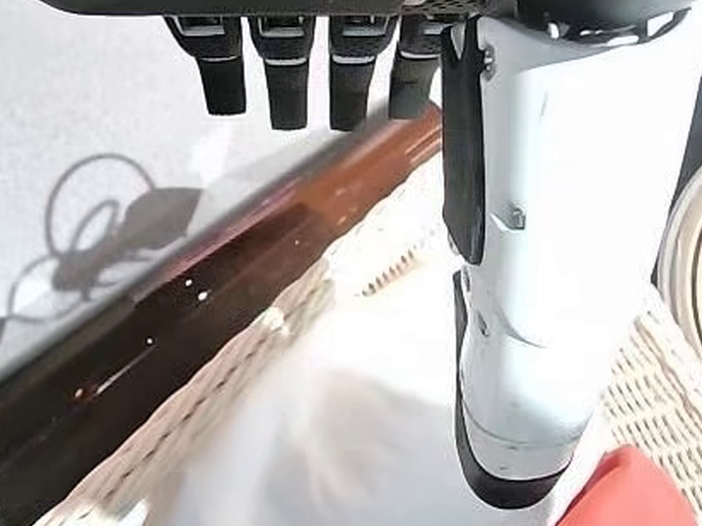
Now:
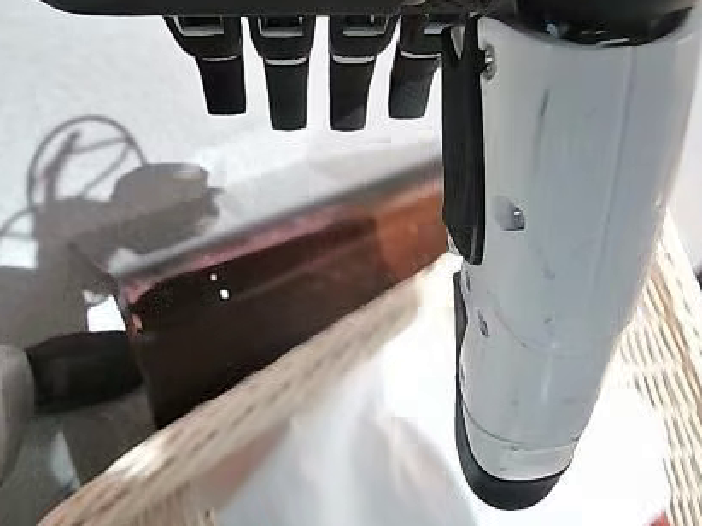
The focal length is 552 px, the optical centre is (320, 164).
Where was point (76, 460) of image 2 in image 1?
out of view
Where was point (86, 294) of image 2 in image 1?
hidden
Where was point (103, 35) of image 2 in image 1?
out of view
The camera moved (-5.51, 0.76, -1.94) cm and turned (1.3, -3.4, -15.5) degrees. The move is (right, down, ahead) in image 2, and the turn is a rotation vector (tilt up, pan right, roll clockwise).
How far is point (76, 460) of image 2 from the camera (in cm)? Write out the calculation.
Match in image 1: out of view, so can't triangulate
Depth by eye ≈ 48.9 cm
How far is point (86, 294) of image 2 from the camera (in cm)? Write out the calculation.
Match in image 1: hidden, so can't triangulate
Depth by eye ≈ 50.9 cm
